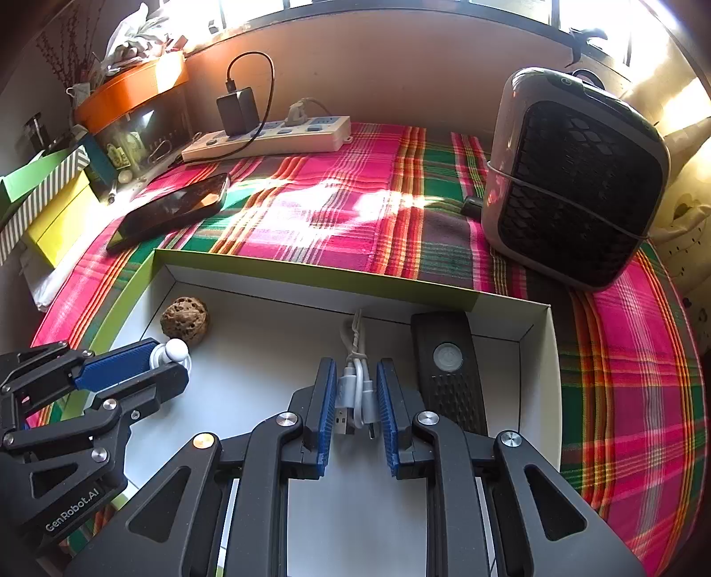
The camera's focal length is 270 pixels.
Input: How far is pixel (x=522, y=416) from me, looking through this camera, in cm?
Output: 10.5
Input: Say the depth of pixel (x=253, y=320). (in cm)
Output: 15.1
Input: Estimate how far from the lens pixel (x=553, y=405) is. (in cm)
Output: 8.1
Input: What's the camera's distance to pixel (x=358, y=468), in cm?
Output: 10.3
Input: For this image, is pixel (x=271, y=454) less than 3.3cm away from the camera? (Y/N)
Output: N
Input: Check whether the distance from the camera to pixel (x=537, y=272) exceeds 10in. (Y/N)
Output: N
